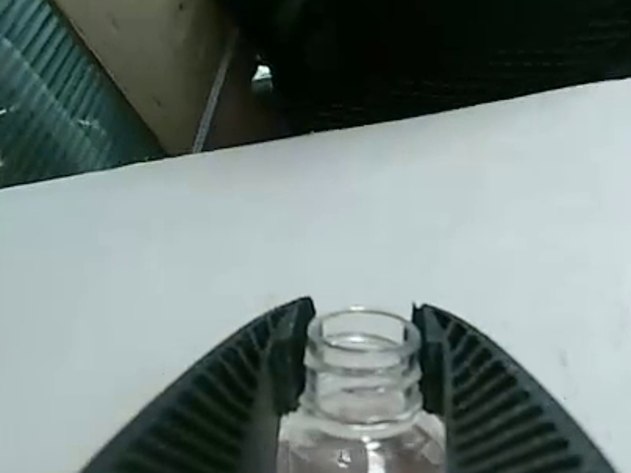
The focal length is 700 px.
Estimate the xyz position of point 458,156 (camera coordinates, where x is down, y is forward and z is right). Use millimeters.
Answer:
(-58, 502, 103)

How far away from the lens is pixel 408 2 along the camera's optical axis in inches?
27.37

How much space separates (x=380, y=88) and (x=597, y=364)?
0.512m

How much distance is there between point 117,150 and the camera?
1262 millimetres

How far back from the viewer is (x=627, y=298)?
15.09 inches

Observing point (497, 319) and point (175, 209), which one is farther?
point (175, 209)

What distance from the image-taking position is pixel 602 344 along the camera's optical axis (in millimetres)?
372

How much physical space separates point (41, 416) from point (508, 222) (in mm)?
331

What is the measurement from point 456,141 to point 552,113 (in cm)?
7.1

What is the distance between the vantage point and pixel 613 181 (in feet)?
1.434

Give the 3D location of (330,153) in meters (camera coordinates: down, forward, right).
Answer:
(-0.065, 0.553, 0.012)

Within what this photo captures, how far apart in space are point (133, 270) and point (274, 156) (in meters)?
0.140

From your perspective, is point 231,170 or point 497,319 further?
point 231,170

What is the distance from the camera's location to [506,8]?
69.3cm

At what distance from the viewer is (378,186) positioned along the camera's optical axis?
0.510m

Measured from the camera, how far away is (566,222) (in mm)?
431

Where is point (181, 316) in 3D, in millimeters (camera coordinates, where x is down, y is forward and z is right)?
(55, 496, -91)

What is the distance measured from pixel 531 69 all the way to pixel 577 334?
1.500 ft

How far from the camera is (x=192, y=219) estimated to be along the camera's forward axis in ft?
1.837

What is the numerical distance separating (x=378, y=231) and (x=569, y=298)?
139mm
